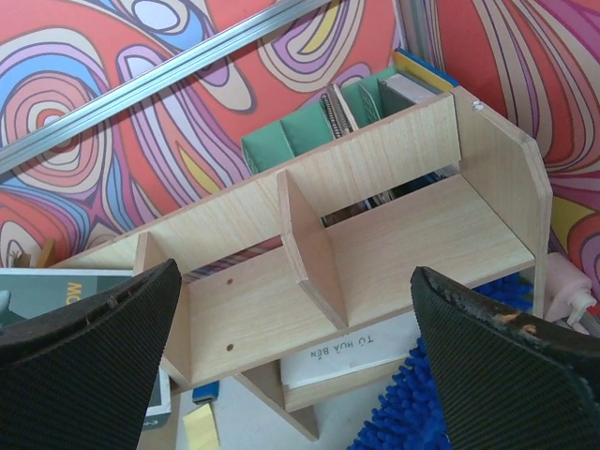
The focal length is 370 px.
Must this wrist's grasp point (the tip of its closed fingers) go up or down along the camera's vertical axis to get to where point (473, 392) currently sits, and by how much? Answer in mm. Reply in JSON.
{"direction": "down", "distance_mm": 26}

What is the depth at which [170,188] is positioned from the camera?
751 millimetres

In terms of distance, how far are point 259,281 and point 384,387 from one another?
0.271 meters

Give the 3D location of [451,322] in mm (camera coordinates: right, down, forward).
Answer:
(46, 28, 112)

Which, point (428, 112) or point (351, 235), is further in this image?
point (351, 235)

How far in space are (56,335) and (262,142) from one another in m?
0.662

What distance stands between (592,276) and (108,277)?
2.013 feet

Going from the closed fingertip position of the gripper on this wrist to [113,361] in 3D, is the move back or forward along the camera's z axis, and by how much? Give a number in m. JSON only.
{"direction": "back", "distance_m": 0.051}

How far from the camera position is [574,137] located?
402 millimetres

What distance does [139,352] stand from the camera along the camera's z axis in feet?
0.372

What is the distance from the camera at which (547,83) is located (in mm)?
402

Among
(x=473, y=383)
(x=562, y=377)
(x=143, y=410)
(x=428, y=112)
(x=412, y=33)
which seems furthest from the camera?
(x=412, y=33)

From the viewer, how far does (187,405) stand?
0.664 metres

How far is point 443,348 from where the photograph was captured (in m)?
0.118

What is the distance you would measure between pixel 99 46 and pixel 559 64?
0.622m

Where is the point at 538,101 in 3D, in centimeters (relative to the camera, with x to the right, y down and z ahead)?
(27.9, -14.8, 42.7)

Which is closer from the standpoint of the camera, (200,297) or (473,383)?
(473,383)

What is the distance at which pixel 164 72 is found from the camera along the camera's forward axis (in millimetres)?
571

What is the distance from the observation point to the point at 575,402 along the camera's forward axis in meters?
0.062

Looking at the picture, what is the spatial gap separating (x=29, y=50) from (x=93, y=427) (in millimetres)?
673

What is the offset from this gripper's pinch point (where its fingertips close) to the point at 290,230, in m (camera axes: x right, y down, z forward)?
(-0.006, -0.016, 0.176)

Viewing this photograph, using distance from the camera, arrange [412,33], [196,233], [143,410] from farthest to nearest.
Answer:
1. [412,33]
2. [196,233]
3. [143,410]

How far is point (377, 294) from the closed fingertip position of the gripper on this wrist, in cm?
24.7

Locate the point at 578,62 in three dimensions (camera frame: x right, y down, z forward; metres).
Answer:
(0.268, -0.160, 0.352)

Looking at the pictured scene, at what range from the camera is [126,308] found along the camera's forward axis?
105 mm

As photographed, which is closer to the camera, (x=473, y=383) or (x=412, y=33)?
(x=473, y=383)

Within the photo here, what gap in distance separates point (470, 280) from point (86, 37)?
634mm
